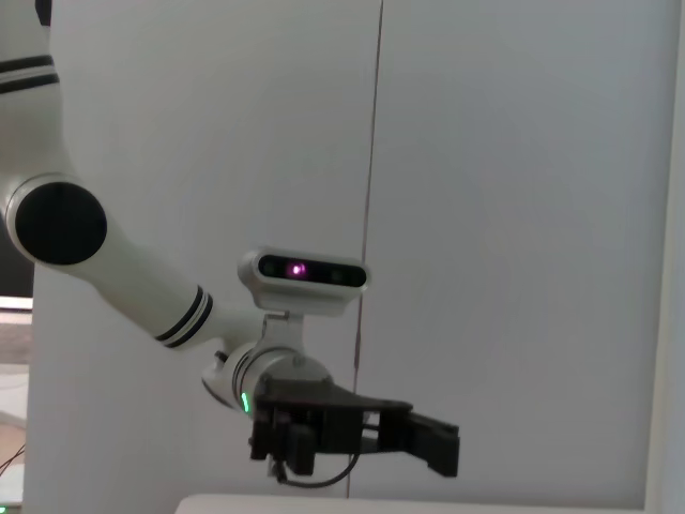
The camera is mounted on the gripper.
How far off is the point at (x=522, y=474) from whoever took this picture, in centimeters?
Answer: 73.1 centimeters
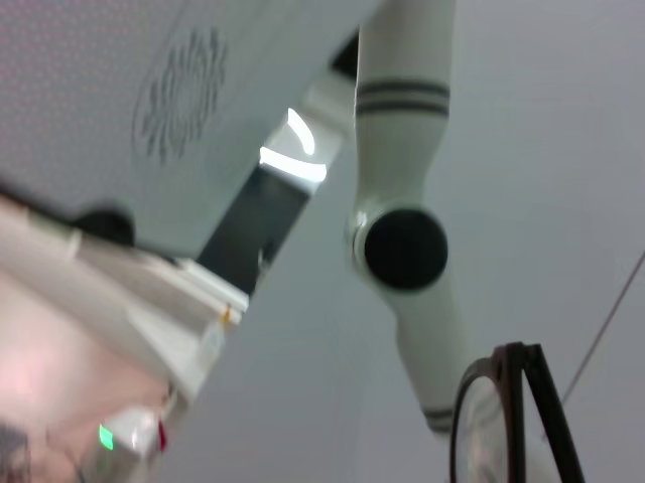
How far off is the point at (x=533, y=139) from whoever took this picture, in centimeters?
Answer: 65.0 centimeters
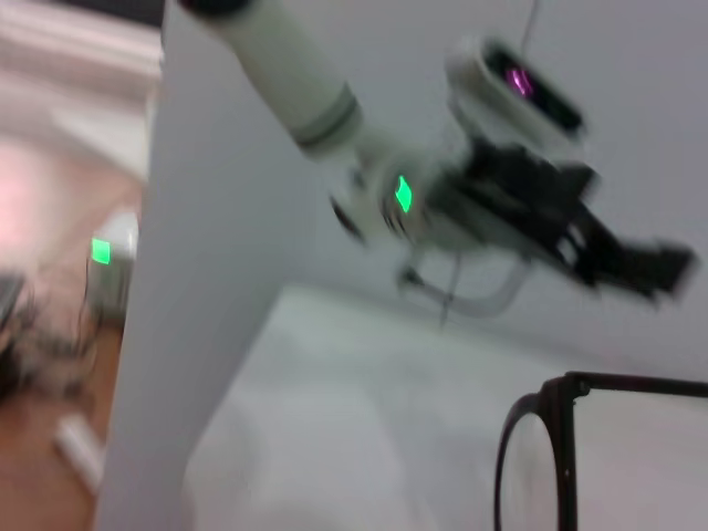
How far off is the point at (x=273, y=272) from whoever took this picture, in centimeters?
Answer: 66.3 centimeters
